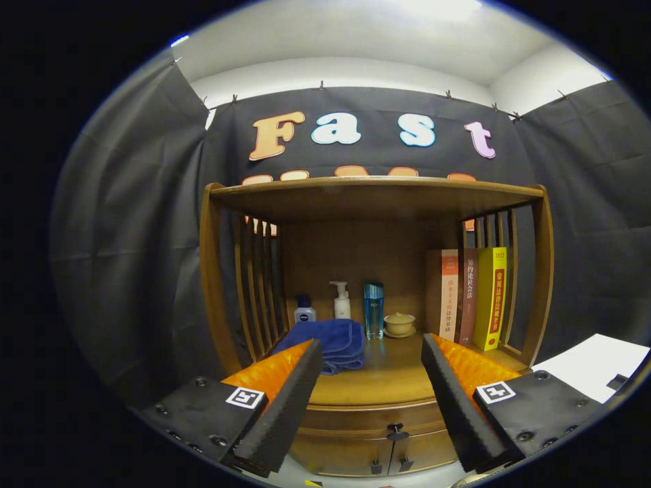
Query: In the actual world, the countertop at x=393, y=376 is how far from the folded blue towel at x=329, y=343? Use a full sentence.
Result: Measured point to point, the countertop at x=393, y=376 and the folded blue towel at x=329, y=343 are 15.4 cm apart.
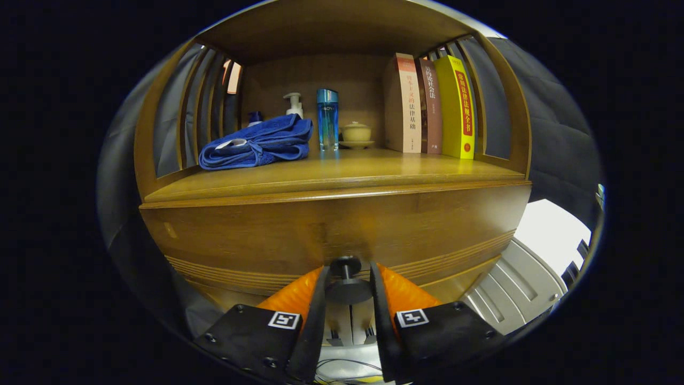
Query: In the actual world, the white pump bottle at x=293, y=104 is how far from the dark round drawer knob at x=346, y=284? Use a full sentence.
Result: Measured point to point, the white pump bottle at x=293, y=104 and the dark round drawer knob at x=346, y=284 are 46.2 cm apart.
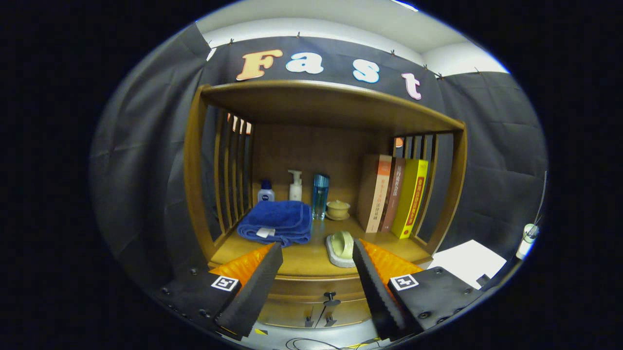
Query: In the actual world, the saucer at x=333, y=218 is how far from the tall blue bottle at x=321, y=195? Use a full sentence.
Result: Measured point to point, the saucer at x=333, y=218 and the tall blue bottle at x=321, y=195 are 10.7 cm apart.
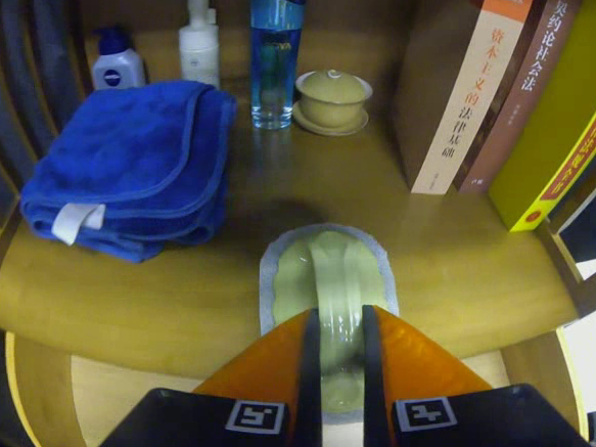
Query: In the actual world, the saucer at x=334, y=128 is how far from the white pump bottle at x=198, y=41? Use a full sentence.
Result: Measured point to point, the saucer at x=334, y=128 and the white pump bottle at x=198, y=41 are 19.0 cm apart.
